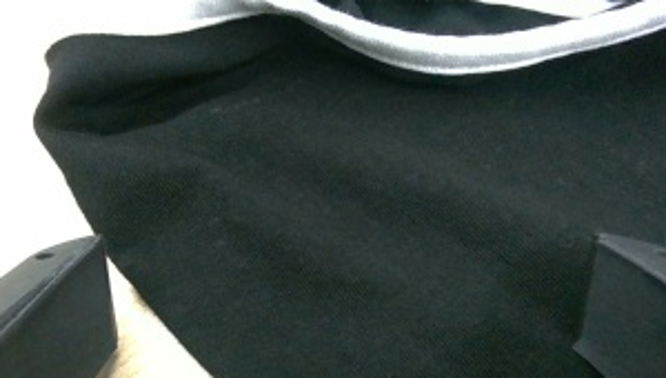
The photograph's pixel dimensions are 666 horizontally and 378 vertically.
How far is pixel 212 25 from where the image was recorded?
0.12 meters

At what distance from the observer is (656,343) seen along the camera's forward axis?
7.0 cm

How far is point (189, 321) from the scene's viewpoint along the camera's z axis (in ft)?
0.28

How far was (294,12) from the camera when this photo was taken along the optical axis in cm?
11.5

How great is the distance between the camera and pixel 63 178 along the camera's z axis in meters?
0.10

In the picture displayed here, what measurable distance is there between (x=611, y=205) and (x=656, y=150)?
0.02 m

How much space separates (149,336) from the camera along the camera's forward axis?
0.08 metres

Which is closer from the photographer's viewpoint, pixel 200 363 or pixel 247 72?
pixel 200 363

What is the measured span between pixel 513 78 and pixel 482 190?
3.8cm

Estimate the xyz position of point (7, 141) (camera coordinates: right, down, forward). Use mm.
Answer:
(-78, -11, 111)

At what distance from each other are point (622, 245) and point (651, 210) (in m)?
0.03

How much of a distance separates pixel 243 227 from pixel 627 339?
0.221ft

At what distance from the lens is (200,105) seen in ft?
0.37

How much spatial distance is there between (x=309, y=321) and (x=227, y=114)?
0.05m

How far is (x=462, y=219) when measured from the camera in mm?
94

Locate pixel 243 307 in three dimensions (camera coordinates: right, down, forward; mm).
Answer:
(-17, 22, 88)

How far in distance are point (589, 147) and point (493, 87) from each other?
0.03 meters

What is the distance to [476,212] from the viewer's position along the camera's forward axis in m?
0.09

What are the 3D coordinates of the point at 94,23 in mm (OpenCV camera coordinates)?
(-69, -48, 138)

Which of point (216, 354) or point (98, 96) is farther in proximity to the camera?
point (98, 96)

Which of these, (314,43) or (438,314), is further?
(314,43)
